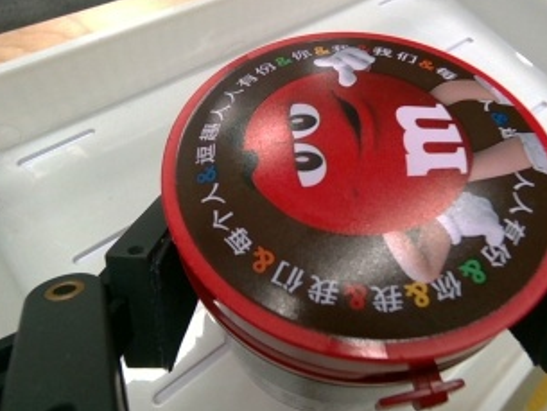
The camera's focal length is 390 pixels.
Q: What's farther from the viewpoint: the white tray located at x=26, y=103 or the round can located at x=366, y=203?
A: the white tray
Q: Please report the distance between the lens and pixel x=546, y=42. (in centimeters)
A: 23.2 cm
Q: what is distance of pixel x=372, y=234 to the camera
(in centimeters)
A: 5.9 cm
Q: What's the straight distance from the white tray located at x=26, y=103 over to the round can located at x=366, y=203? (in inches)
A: 6.8 in
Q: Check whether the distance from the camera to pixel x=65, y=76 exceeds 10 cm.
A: yes
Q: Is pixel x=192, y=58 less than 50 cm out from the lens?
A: yes
